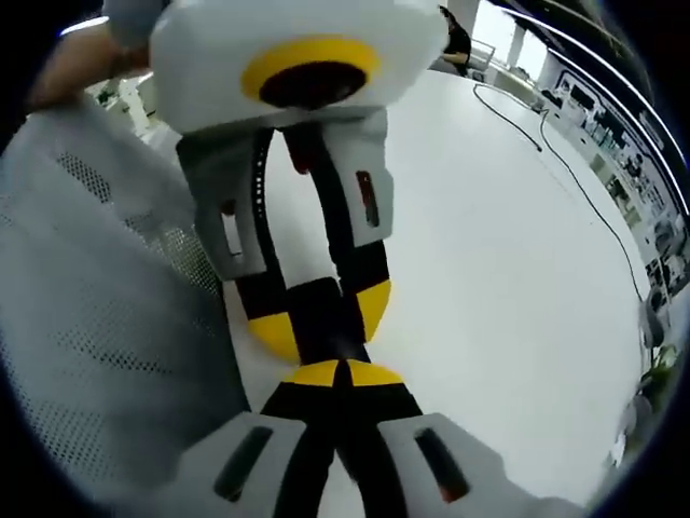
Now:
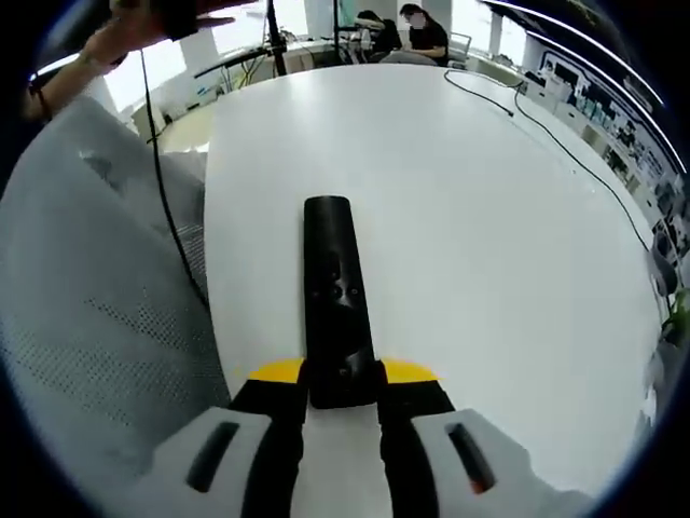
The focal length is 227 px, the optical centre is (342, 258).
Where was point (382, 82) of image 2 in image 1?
[414, 92]
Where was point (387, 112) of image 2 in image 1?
[426, 136]
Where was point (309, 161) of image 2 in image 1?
hidden
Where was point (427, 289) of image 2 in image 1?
[461, 365]
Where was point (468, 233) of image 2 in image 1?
[501, 305]
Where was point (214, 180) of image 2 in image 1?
hidden
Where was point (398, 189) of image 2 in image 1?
[443, 248]
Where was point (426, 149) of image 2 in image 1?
[468, 195]
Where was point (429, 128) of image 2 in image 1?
[469, 166]
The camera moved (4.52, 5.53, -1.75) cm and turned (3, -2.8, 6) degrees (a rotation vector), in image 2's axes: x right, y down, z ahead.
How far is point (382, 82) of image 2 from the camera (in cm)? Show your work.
Same point in image 1: (414, 92)
Lens distortion: too large to triangulate
Estimated depth ≈ 40.9 cm
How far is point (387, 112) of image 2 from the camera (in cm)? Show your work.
Same point in image 1: (426, 136)
Lens distortion: too large to triangulate
Estimated depth ≈ 29.8 cm
